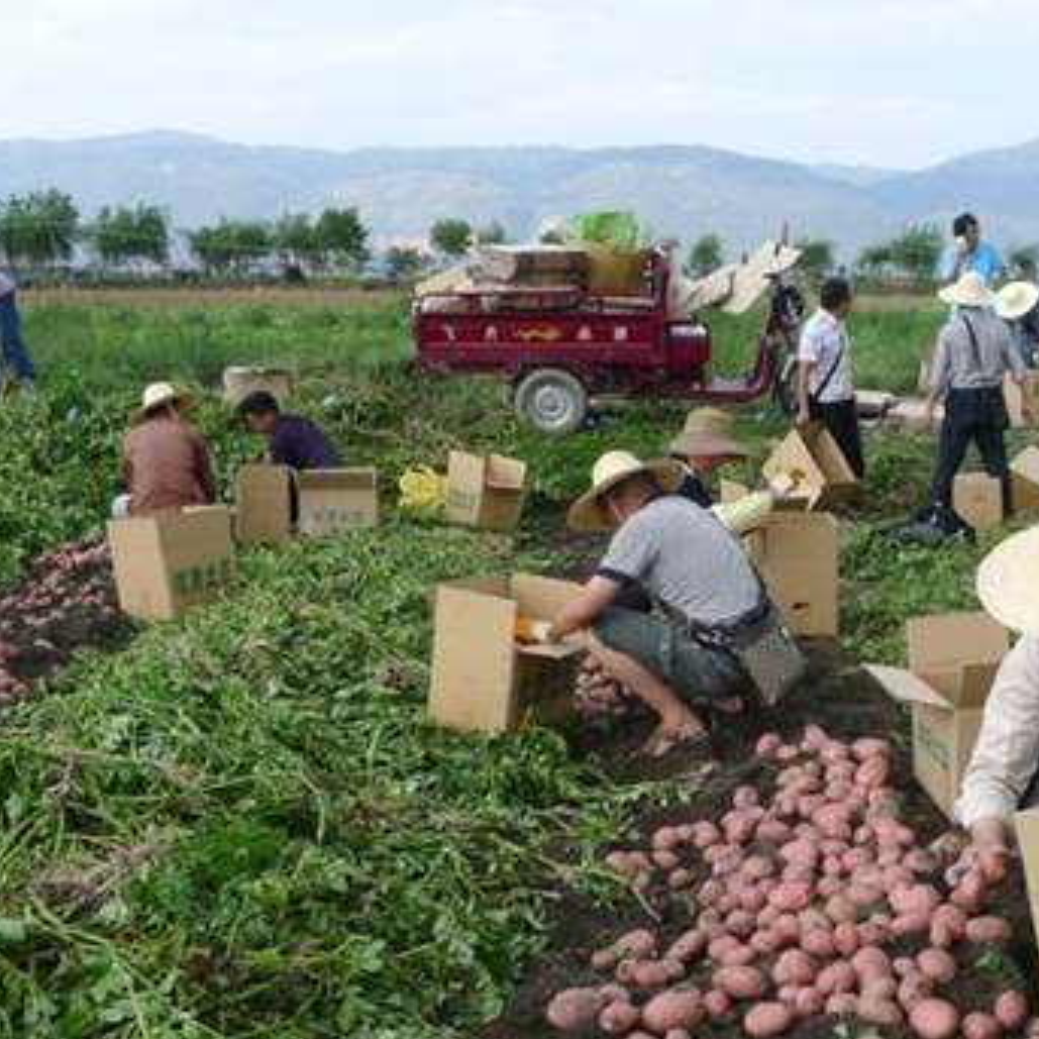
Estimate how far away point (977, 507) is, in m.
8.297
